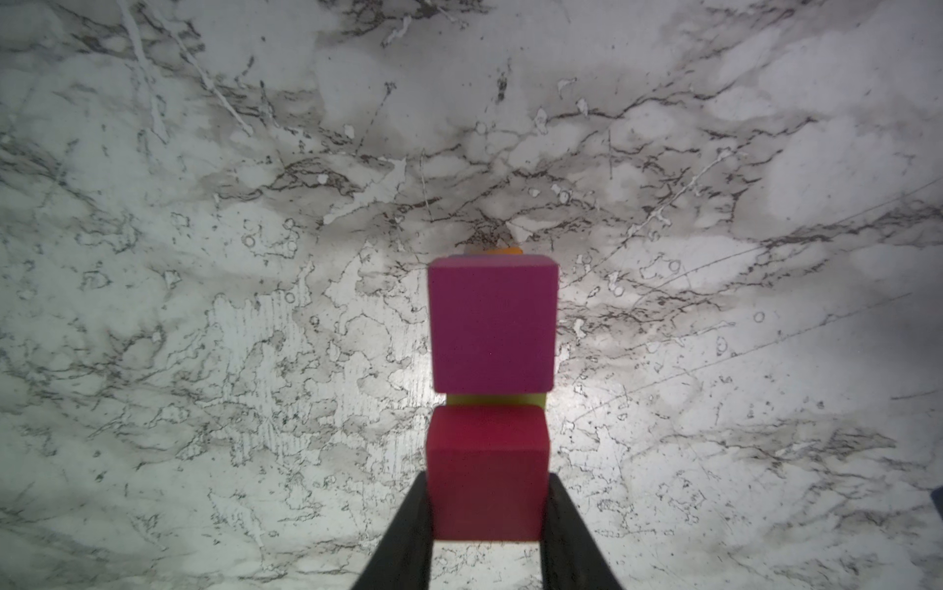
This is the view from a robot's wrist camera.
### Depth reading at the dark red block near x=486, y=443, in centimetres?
roughly 7.8 centimeters

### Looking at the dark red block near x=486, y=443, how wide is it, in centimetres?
roughly 2.9 centimeters

